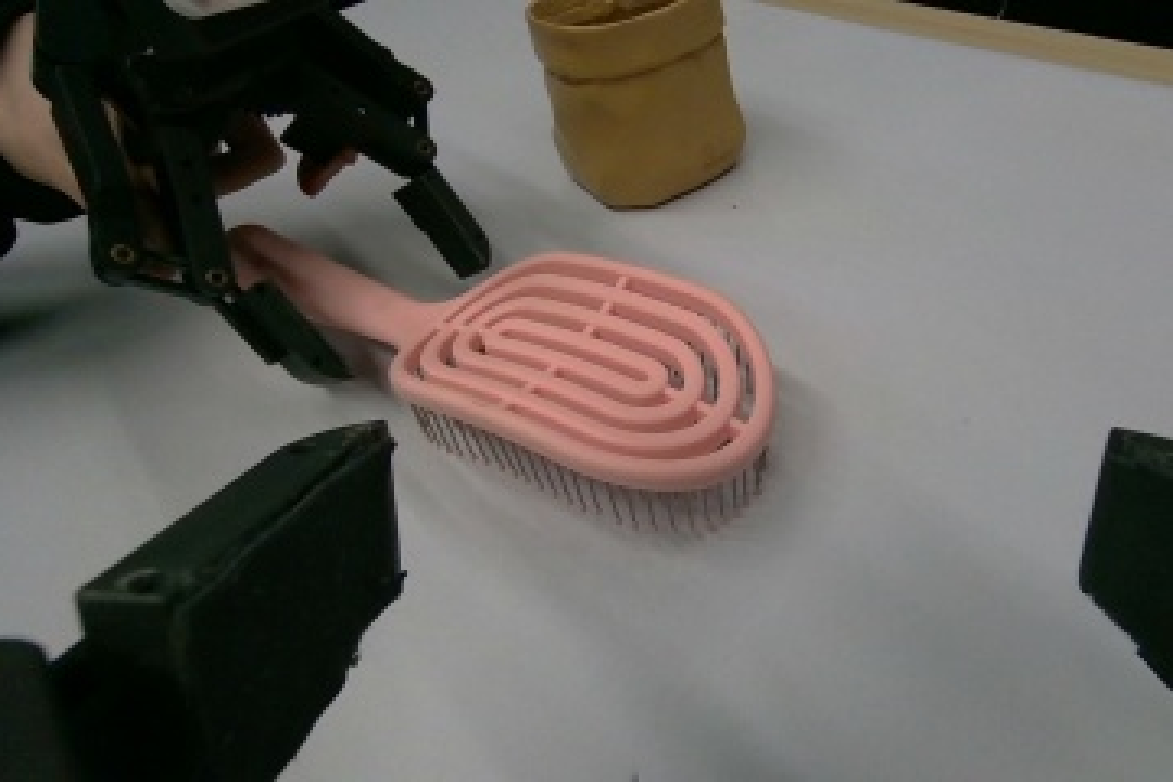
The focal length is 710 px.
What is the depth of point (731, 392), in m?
0.188
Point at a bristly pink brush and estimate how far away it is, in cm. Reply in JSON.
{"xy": [584, 376], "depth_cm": 19.3}
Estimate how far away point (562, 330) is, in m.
0.208
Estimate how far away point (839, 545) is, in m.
0.186
